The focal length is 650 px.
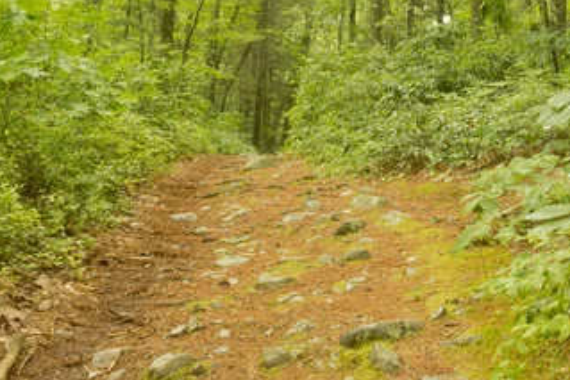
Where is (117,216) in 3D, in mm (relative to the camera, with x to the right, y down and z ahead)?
(-1718, 258, 7160)

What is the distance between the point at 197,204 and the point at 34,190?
8.42ft

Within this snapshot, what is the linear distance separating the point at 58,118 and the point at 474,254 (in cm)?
422

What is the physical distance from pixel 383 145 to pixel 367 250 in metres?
3.65

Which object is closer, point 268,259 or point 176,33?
point 268,259

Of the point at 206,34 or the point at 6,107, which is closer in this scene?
the point at 6,107

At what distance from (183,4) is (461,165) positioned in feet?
41.3

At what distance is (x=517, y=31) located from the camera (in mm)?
10462

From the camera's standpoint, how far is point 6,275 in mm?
5000

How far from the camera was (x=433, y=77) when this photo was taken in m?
10.4

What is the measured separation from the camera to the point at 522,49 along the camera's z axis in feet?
32.7

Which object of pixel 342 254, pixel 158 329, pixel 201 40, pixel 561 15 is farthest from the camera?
pixel 201 40

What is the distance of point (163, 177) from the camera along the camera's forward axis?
9977 millimetres

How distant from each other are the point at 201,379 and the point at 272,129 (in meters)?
29.6

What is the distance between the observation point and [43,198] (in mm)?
6159

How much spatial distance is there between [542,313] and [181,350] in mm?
2478

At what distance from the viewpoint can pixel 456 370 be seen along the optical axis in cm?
336

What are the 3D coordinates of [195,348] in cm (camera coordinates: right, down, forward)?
(-54, 98, 433)

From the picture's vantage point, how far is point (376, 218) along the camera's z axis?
6.64 m

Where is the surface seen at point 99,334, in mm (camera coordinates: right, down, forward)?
(-1234, 964, 4761)

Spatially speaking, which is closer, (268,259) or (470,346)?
(470,346)

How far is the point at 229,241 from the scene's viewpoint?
6782 millimetres

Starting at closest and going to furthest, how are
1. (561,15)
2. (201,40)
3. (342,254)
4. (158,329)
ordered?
(158,329) → (342,254) → (561,15) → (201,40)
